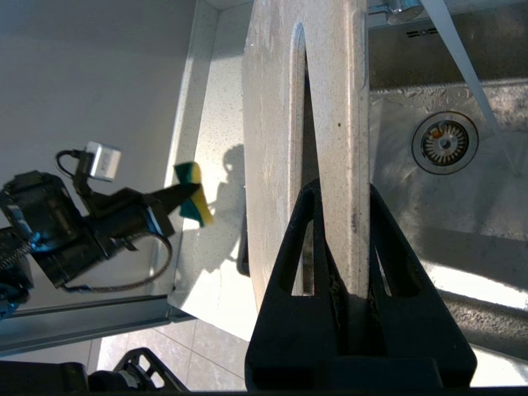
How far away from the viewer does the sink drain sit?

Its depth is about 25.1 inches.

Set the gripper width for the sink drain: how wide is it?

The sink drain: about 4.4 inches.

